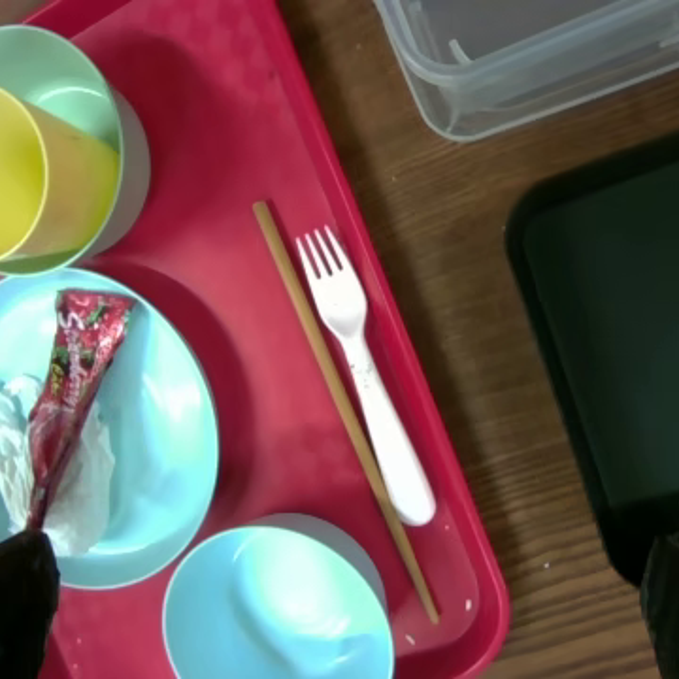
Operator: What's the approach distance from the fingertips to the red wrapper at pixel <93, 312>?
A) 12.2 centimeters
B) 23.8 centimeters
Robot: B
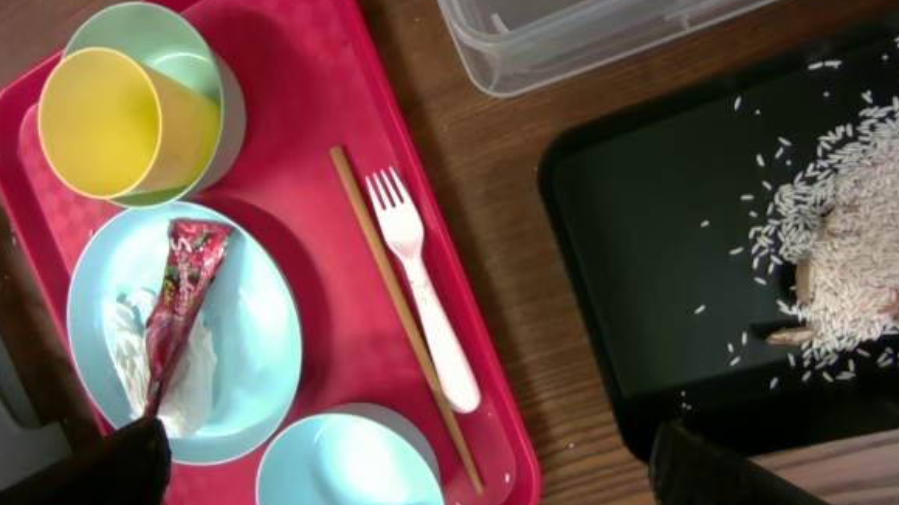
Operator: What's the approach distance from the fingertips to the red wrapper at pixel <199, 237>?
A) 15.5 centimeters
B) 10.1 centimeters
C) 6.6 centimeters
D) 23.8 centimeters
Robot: D
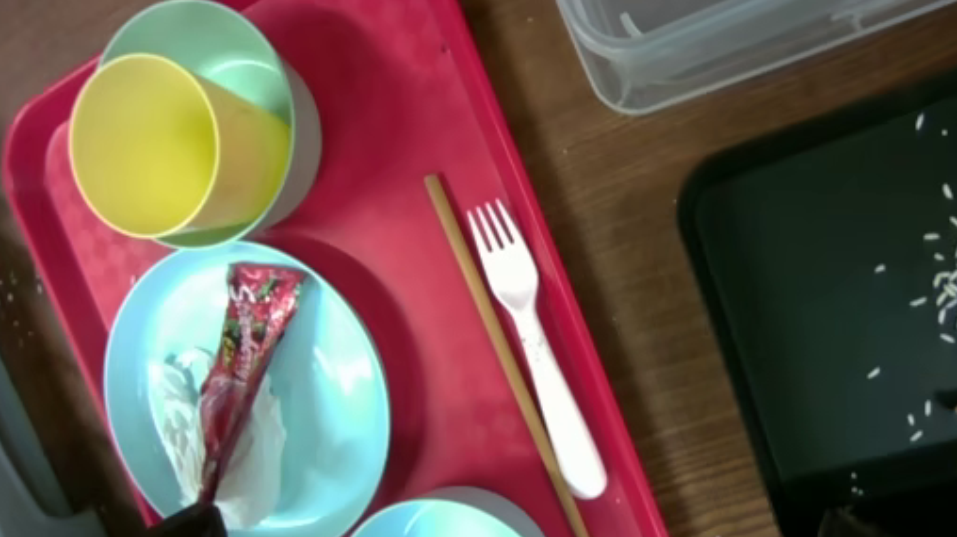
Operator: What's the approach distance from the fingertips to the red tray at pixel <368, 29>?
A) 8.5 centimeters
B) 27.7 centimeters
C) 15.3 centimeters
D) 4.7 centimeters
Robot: B
